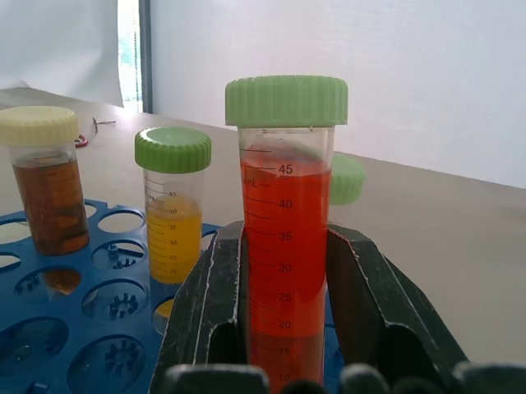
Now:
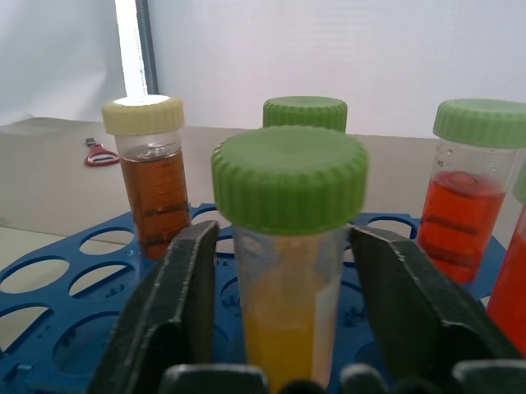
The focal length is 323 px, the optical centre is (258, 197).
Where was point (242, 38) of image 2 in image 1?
[239, 36]
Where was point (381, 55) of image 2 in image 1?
[371, 73]
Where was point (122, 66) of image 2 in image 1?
[117, 48]
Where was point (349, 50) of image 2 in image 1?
[341, 64]
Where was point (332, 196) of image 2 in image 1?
moved
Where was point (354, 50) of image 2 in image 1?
[346, 65]
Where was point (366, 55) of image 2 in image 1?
[356, 71]
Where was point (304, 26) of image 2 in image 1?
[300, 34]
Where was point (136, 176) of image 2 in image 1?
[52, 192]
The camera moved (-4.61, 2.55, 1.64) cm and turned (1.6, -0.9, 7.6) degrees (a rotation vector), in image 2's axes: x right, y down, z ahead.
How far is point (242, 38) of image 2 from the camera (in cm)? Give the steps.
Same point in image 1: (239, 36)
Lens distortion: small
Without the rotation = (239, 36) rotated by (-1.6, 0.9, -7.6) degrees = (224, 51)
Parallax in x = 224 - 242 = -18 px
Pixels from centre = 224 - 258 = -34 px
Depth = (focal length * move right - pixels from centre * move ahead) / parallax = (323 * (-4.61) - (-34) * 1.64) / (-18) = (-1489.03 - (-55.76)) / (-18) = -1433.27 / (-18) = 79.6 cm
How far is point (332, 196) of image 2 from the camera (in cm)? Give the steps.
Same point in image 1: it moved, so can't triangulate
Estimated depth ≈ 6.6 cm
